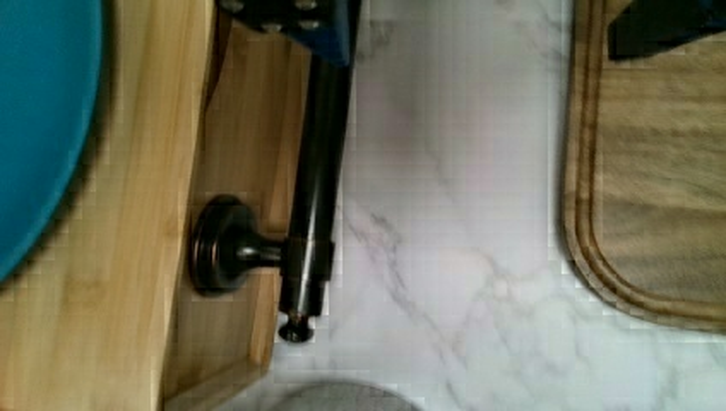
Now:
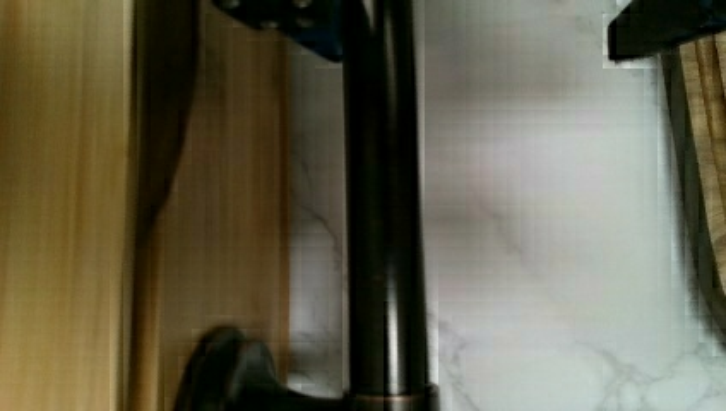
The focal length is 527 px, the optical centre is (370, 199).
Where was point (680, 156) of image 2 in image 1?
[566, 133]
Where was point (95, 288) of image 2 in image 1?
[179, 156]
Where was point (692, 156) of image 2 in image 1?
[569, 134]
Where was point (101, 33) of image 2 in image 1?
[192, 30]
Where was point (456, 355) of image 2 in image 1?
[394, 246]
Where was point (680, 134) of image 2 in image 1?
[568, 117]
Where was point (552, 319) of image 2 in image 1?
[460, 231]
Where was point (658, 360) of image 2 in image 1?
[524, 266]
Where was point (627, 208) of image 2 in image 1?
[524, 164]
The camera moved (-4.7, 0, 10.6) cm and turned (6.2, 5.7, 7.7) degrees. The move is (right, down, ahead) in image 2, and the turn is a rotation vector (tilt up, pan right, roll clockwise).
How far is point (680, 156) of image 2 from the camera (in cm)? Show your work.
Match in image 1: (566, 133)
Lens distortion: small
With the camera's turn undone = (566, 133) rotated by (-6.2, -5.7, -7.7) degrees = (500, 170)
Shift in x = 500 − 680 = -180 px
Pixels from centre = 500 − 370 = 130 px
Depth = (focal length × move right − pixels from centre × move ahead) / shift = (527 × (-4.7) − 130 × 10.6) / (-180) = (-2476.9 − 1378) / (-180) = -3854.9 / (-180) = 21.4 cm
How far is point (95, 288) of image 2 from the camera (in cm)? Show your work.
Match in image 1: (179, 156)
Lens distortion: small
With the camera's turn undone = (179, 156) rotated by (-6.2, -5.7, -7.7) degrees = (117, 243)
Shift in y = 243 − 288 = -45 px
Pixels from centre = 243 − 199 = 44 px
Depth = (focal length × move down − pixels from centre × move ahead) / shift = (527 × 0 − 44 × 10.6) / (-45) = (0 − 466.4) / (-45) = -466.4 / (-45) = 10.4 cm
